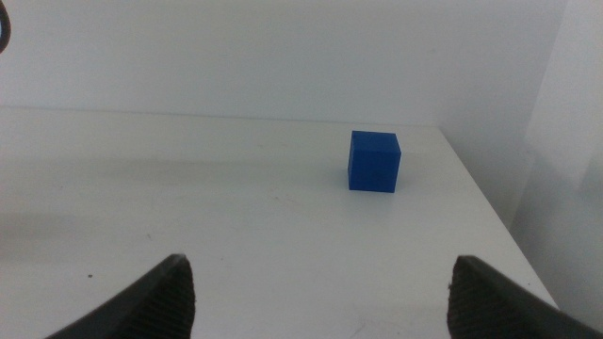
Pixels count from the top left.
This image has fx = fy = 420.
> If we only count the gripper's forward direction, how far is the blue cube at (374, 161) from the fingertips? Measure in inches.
12.9 in.
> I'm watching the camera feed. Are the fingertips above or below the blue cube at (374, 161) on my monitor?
Below.
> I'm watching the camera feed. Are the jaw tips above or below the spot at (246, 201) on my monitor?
Below.
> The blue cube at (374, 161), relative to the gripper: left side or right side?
Right.
